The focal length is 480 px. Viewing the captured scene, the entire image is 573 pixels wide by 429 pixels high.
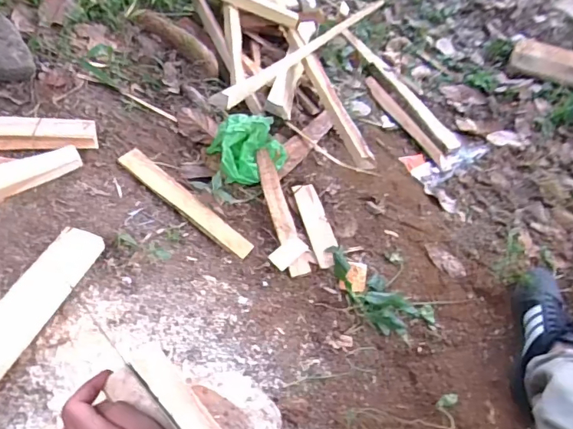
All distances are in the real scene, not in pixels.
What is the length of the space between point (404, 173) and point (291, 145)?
0.308 meters

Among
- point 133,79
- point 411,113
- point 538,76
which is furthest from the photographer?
point 538,76

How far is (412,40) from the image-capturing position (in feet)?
5.663

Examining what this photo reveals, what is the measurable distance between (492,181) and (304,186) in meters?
0.588

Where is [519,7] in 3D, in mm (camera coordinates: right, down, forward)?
(916, -815, 1886)

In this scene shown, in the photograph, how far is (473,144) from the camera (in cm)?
138.8

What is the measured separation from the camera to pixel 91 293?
0.689 meters

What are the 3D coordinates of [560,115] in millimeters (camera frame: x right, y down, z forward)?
(845, -306, 1482)

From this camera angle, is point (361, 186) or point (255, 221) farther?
point (361, 186)

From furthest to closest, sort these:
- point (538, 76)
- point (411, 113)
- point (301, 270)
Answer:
point (538, 76), point (411, 113), point (301, 270)

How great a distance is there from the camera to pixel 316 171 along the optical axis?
3.499 feet

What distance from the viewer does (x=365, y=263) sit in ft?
2.971

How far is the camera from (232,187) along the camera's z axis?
991 millimetres

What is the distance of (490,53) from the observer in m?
1.708

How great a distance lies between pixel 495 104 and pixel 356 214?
0.812 meters

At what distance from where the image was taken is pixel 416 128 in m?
1.354

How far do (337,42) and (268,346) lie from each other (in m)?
1.079

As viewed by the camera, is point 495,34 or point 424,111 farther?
point 495,34

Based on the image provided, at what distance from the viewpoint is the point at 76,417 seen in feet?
1.366

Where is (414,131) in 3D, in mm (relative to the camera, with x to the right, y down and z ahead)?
(360, -234, 1347)

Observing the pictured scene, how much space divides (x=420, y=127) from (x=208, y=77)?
24.53 inches

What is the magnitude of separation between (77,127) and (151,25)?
38.3cm
